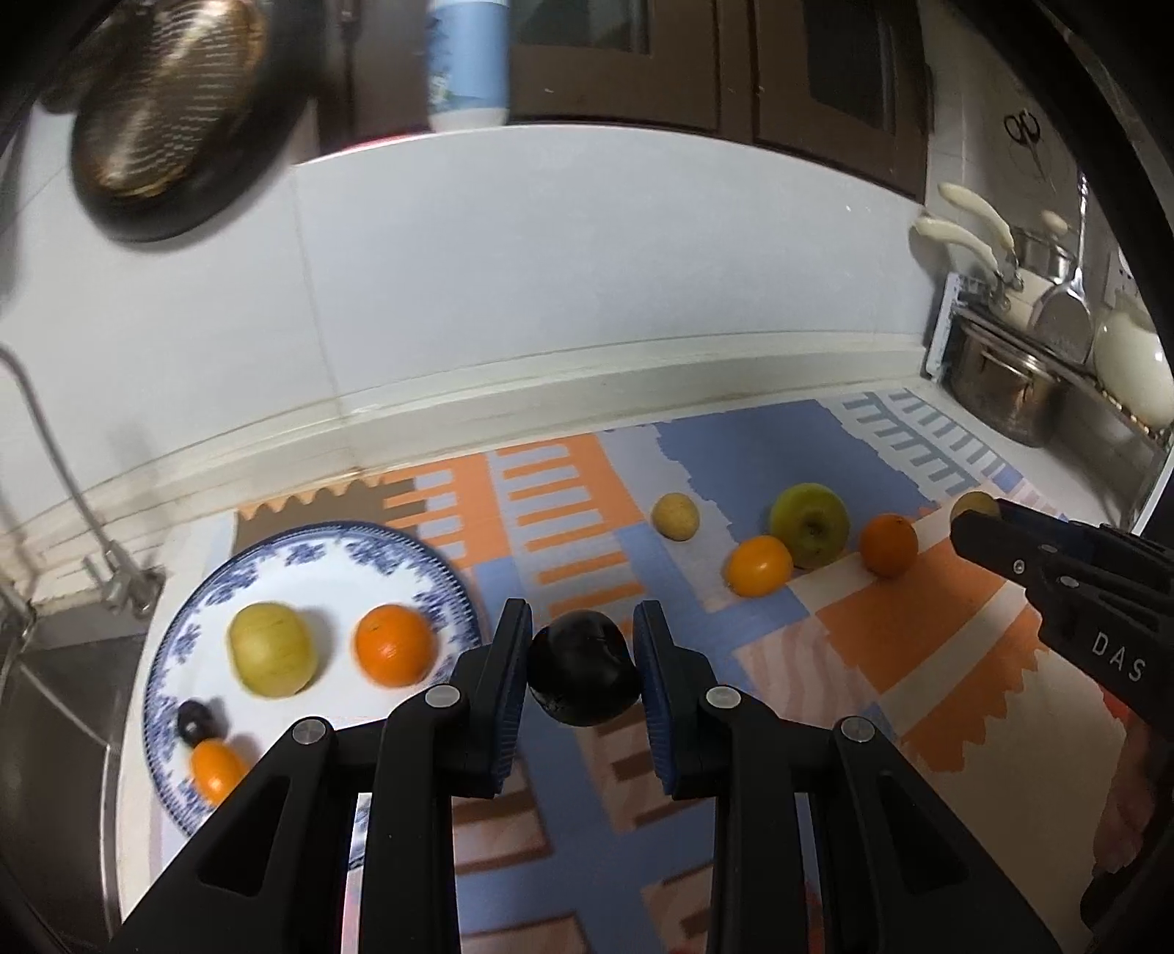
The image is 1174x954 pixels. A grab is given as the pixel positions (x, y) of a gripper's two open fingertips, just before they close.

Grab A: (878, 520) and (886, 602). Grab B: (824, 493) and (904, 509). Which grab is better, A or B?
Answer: A

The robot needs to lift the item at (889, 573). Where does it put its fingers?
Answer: [[833, 545], [929, 564]]

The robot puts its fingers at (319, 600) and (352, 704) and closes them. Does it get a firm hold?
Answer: No

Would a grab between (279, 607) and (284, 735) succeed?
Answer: Yes

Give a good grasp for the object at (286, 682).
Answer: [[260, 715], [307, 617]]

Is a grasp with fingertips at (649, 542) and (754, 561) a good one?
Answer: No

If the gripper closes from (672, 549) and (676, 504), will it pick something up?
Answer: Yes

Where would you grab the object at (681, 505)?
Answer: [[626, 512], [724, 528]]

